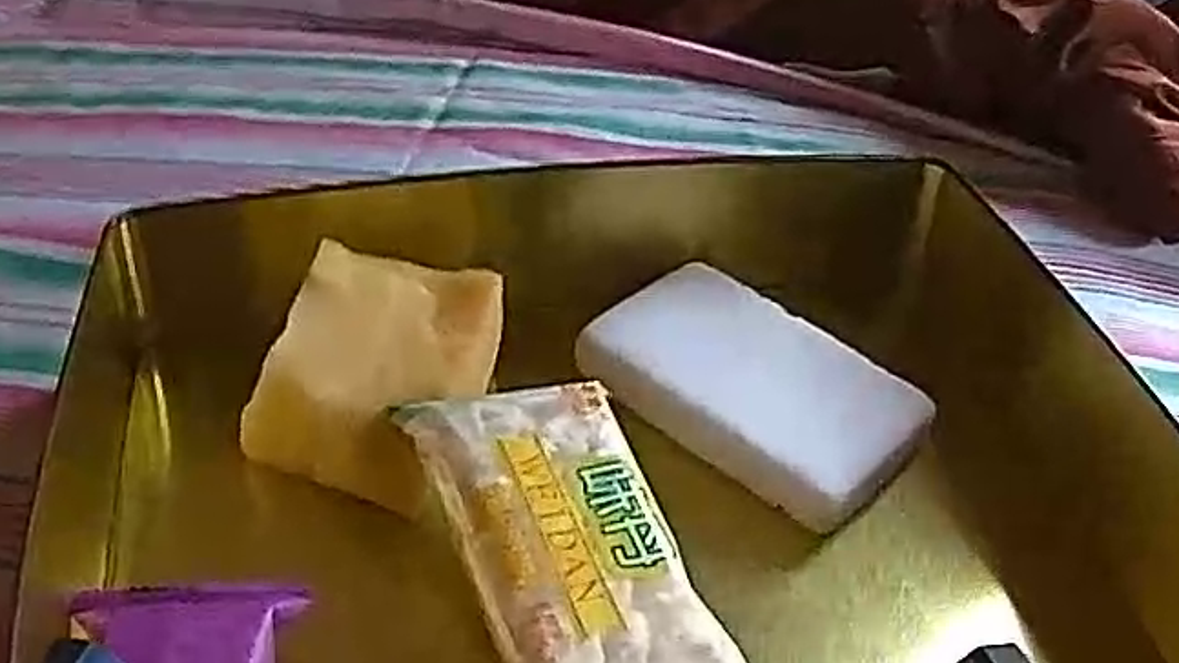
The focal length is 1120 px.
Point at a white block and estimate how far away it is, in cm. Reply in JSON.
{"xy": [758, 414], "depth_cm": 30.9}
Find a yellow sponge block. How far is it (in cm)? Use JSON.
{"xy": [367, 396], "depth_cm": 29.5}
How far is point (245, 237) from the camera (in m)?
0.335
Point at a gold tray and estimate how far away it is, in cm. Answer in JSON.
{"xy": [1141, 414], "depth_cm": 27.0}
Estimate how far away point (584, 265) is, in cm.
36.4
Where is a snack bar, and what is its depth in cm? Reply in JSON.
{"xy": [585, 587], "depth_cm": 24.8}
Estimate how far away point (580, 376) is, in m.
0.345
